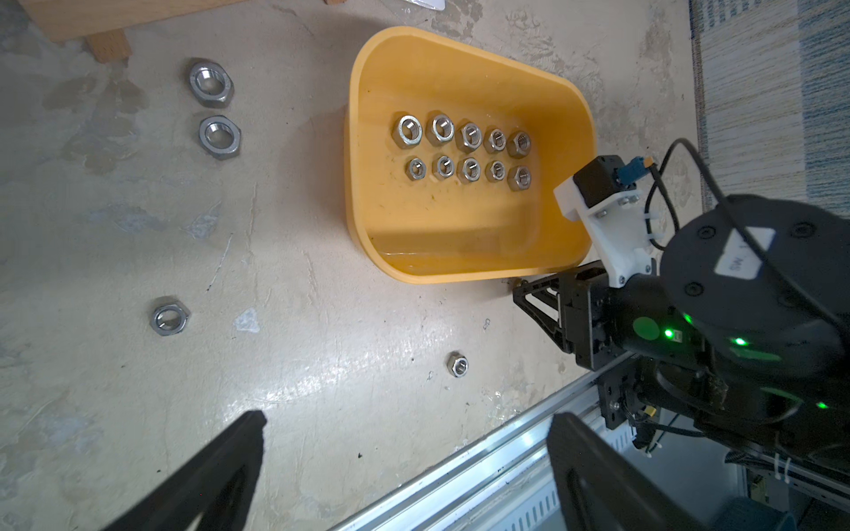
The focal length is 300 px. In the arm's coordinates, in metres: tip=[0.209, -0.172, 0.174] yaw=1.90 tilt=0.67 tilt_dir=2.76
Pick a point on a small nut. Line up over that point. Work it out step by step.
Small nut: at (520, 140)
Where the gripper would land: (319, 330)
Offset right in the picture ≈ 0.210 m
Offset up in the picture ≈ 0.176 m
Picture right, in the arm's axes = (cos(yaw), sin(yaw)) = (cos(1.90), sin(1.90)) = (-0.323, 0.946)
Picture up, in the arm's axes = (-sin(yaw), cos(yaw)) = (-0.946, -0.323)
Move = offset right × picture right + offset up × picture up = 0.210 × (-0.323, 0.946) + 0.176 × (-0.946, -0.323) = (-0.234, 0.142) m
Goal = tip + move = (0.209, -0.172) + (-0.234, 0.142) = (-0.025, -0.030) m
Length of the move = √((-0.234)² + 0.142²) = 0.274 m
Lined up already (within 0.02 m)? 0.274 ≥ 0.02, so no
